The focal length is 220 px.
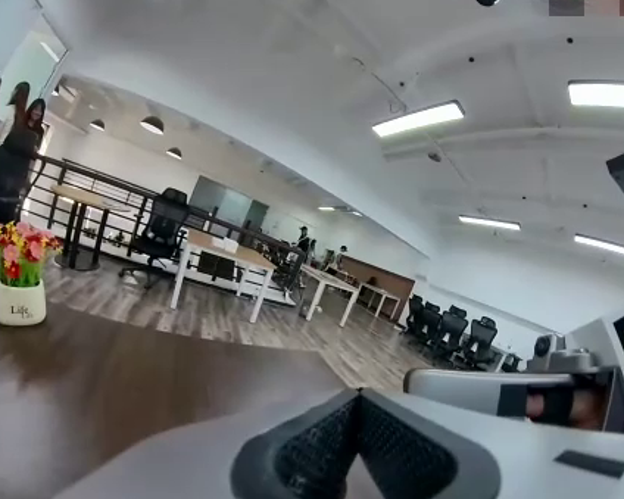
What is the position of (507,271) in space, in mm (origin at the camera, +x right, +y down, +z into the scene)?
(4169, 355, 3649)

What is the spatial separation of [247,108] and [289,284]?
2.872m

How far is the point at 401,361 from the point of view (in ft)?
9.569

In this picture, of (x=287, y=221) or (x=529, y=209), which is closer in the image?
(x=529, y=209)

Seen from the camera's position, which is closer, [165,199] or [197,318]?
[197,318]

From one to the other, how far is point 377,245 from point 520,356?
458.6 centimetres

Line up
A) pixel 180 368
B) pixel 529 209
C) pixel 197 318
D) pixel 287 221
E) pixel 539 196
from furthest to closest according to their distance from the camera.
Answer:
1. pixel 287 221
2. pixel 529 209
3. pixel 539 196
4. pixel 197 318
5. pixel 180 368

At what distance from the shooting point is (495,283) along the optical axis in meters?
3.788

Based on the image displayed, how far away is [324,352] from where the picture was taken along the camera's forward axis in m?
2.434

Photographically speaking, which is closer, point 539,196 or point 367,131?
point 539,196

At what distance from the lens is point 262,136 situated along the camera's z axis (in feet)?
10.780

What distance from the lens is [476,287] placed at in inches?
162.15

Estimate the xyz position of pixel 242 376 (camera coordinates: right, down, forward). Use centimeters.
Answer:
(-17.8, 29.4, 48.0)

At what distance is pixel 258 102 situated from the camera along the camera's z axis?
10.389 feet

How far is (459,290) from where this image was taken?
4435mm

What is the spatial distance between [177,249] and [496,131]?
4419 millimetres

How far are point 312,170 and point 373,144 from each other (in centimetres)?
140.5

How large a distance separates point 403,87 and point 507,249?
3.989 metres

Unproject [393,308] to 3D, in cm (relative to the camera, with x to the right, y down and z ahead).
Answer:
(221.6, 160.1, 563.3)

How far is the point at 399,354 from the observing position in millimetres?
3215

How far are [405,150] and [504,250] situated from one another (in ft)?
10.266

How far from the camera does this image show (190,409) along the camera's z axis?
32.2cm

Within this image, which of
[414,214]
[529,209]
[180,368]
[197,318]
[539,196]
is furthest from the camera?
[414,214]
